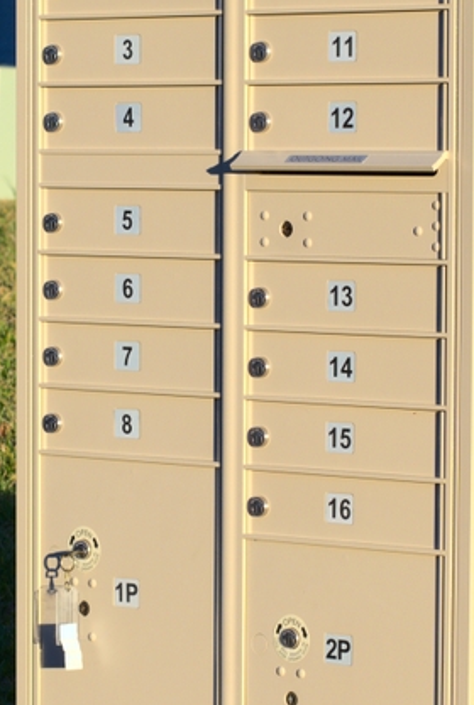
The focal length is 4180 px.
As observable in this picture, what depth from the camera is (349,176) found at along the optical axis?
7.72 m

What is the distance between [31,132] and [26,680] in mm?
1140

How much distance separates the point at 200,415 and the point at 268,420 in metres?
0.21

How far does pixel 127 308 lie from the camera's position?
8.32m

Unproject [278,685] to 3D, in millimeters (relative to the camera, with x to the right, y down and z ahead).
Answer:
(80, 641, 8024)

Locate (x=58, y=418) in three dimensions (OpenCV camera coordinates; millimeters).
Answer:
(-365, 135, 8546)

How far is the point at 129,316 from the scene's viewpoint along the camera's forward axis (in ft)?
27.3

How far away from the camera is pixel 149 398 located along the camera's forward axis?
830 centimetres

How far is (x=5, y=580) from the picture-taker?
12.0m

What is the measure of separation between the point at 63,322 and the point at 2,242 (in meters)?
9.37

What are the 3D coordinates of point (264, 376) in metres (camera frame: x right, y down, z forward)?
(0.05, 0.05, 8.00)

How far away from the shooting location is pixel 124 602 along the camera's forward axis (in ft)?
27.6

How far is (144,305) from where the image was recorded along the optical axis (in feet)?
27.1

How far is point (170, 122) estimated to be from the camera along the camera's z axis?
8123 millimetres

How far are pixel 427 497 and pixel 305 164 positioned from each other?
0.65 m

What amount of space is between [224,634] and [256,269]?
2.38ft

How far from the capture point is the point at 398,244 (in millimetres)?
7657

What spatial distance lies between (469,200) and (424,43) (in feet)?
0.98
